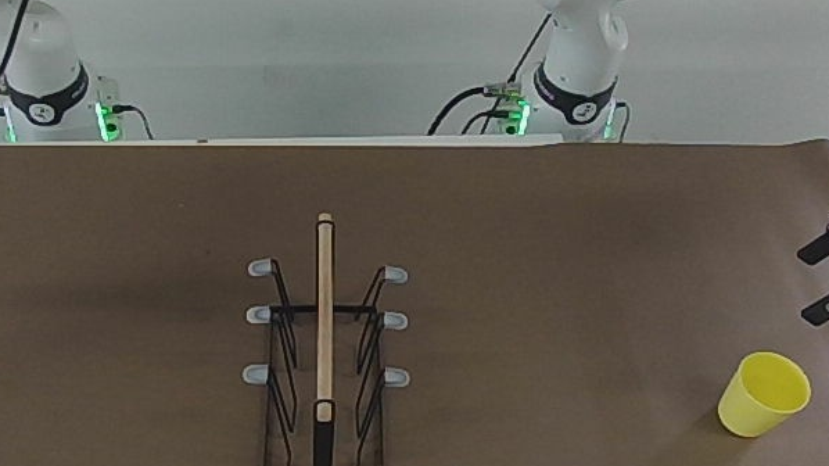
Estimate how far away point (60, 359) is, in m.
1.023
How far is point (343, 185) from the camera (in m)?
1.199
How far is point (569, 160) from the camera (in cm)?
123.0
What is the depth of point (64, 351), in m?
1.029
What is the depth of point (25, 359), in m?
1.023
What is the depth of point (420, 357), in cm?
103.7
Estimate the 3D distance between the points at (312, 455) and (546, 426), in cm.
27.8
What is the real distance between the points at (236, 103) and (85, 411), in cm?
117.0
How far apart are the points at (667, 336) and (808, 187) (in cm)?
37.3
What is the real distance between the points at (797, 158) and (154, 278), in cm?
94.3
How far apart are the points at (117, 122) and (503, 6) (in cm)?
89.5
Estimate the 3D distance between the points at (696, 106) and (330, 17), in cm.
92.8
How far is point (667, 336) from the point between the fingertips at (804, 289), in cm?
20.1
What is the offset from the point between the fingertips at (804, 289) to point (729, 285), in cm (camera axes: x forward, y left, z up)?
23.2, -3.6, 1.1
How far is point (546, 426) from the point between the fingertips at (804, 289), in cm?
30.4
